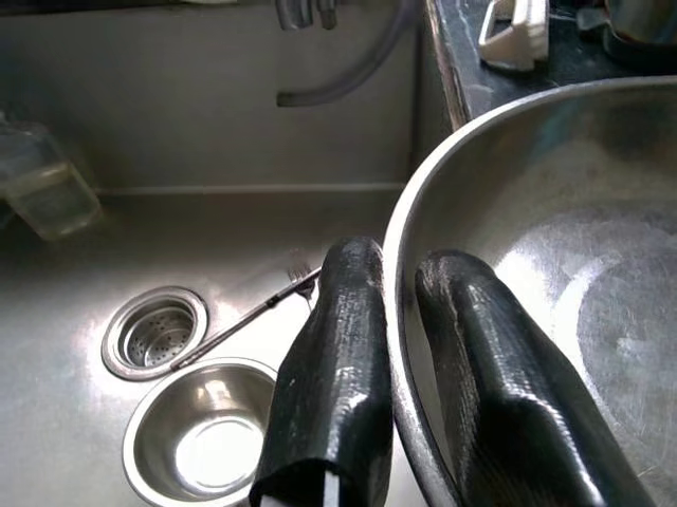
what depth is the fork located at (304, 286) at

43.1 centimetres

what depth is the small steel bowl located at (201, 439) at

34.5 centimetres

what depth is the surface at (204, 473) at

32.9 centimetres

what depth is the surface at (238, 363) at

35.6 centimetres

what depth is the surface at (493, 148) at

13.3 centimetres

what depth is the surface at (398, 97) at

42.4 centimetres

